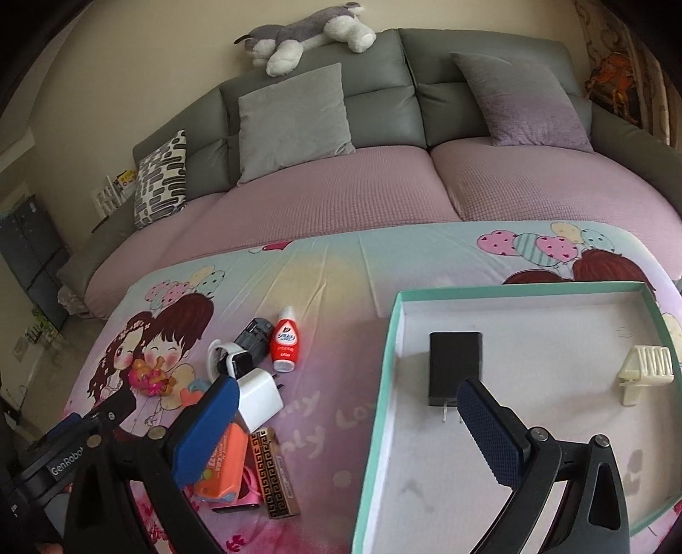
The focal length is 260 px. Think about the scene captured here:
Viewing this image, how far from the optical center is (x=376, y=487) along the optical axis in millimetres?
146

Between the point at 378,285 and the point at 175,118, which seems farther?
the point at 175,118

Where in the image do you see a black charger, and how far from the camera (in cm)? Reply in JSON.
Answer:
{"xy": [454, 366], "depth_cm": 16.9}

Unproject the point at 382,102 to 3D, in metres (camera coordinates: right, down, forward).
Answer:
(0.124, -0.678, 0.701)

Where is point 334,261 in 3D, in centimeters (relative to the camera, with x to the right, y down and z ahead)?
(-1.5, -5.1, 33.5)

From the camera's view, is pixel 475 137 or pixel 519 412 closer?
pixel 519 412

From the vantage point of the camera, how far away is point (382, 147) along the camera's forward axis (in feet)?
2.412

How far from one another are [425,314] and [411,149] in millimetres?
695

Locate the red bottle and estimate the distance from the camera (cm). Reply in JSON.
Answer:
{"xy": [285, 341], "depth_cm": 24.6}

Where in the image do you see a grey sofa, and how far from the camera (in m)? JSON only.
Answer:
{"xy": [383, 106], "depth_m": 0.702}

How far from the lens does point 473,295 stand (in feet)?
0.696

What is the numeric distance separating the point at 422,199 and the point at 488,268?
23.3cm

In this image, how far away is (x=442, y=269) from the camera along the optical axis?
275 mm

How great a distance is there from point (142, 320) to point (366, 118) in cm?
84.8

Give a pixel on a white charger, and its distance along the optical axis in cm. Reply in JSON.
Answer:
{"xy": [260, 393], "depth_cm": 19.8}

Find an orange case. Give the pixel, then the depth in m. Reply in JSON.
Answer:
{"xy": [222, 464], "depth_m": 0.151}

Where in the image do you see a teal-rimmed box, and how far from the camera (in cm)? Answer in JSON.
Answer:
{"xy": [385, 362], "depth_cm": 18.8}

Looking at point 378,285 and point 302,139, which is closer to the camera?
point 378,285

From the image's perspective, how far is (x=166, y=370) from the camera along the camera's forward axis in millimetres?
280

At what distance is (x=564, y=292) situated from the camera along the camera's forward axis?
18.2cm

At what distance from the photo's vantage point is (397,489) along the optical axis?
0.146m

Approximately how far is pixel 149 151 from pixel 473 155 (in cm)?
148.0

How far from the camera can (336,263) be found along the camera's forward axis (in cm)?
33.0
